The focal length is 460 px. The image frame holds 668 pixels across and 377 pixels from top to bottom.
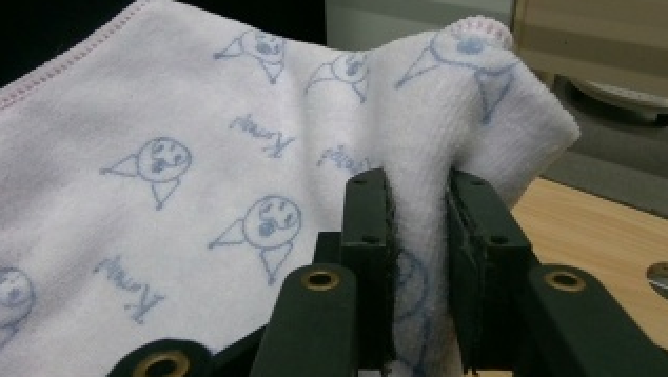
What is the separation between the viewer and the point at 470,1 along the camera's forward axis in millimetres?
1310

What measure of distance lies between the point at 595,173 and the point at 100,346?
1559mm

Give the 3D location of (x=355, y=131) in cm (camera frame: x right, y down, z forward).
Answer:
(0.6, -1.6, 13.1)

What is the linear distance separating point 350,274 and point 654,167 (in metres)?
1.67

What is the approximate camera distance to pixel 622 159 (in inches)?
56.62

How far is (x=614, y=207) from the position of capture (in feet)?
1.46

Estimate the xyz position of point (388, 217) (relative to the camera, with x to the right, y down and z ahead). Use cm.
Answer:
(1.1, 0.6, 8.9)

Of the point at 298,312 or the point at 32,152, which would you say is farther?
the point at 32,152

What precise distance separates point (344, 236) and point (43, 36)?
3.308 ft

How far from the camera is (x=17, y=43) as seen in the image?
85.3 centimetres

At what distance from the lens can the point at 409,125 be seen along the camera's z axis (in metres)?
0.10

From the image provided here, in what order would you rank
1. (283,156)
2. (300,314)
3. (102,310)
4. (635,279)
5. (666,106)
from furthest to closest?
1. (666,106)
2. (635,279)
3. (283,156)
4. (102,310)
5. (300,314)

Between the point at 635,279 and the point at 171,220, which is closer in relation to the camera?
the point at 171,220

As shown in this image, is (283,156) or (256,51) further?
(256,51)

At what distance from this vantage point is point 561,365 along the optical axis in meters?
0.06

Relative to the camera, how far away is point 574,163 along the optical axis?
144.1 cm

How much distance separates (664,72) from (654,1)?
0.19 m

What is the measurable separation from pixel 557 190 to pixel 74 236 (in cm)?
46.4

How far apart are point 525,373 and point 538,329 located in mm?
13

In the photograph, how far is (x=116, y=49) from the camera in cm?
17.0

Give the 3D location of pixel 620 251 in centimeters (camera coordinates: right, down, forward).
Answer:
(26.3, 5.8, 39.8)

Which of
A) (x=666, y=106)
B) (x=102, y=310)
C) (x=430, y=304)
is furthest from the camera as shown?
(x=666, y=106)

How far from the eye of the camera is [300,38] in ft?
4.75
